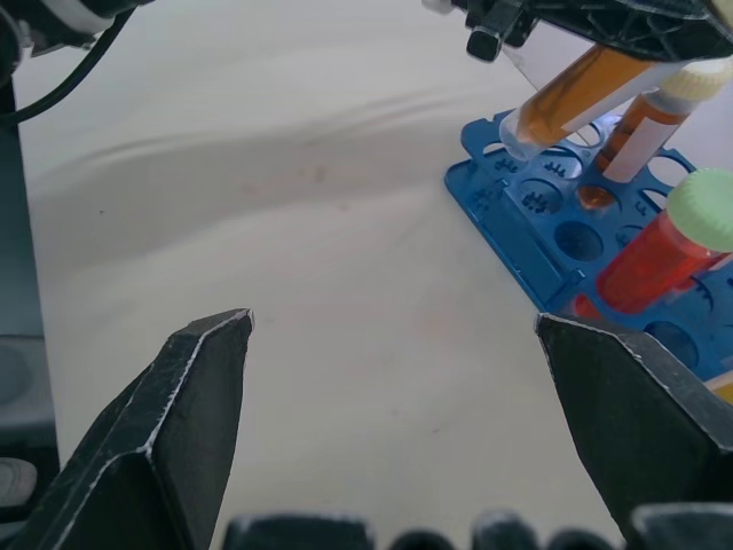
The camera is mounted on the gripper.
- So which is further, the spot at (424,135) or the spot at (431,426)?
- The spot at (424,135).
- Give me the direct distance from the spot at (46,177) to the spot at (431,426). [cm] Roughly is fine.
- 28 cm.
- Give the depth of the spot at (361,352) relative to the camera. [cm] Roughly is fine.
- 25 cm.
- Measure the straight-line distance from the spot at (600,445) to the spot at (293,160). [cm] Roughly is fine.
- 28 cm.
- Say which is more distant from the camera: the spot at (600,445) or the spot at (46,177).
- The spot at (46,177).
- What's the distance to the spot at (293,160) from the camera position, in cm? Roughly is fine.
- 32 cm.
- Give the depth of the spot at (386,343) relative to the camera. [cm] Roughly is fine.
- 25 cm.
